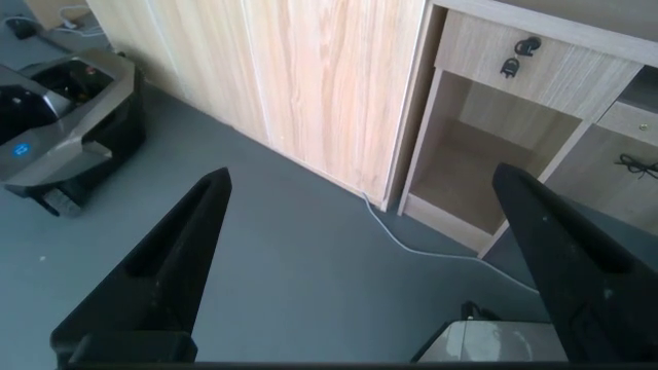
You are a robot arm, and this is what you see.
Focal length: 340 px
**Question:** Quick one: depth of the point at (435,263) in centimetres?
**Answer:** 90.2 centimeters

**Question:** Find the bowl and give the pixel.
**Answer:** I don't see the bowl anywhere in the frame.

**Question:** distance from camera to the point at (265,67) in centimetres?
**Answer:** 79.9 centimeters

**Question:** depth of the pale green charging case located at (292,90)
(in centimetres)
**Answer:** This photo doesn't show any pale green charging case.

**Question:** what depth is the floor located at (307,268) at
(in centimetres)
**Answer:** 88.2 centimeters

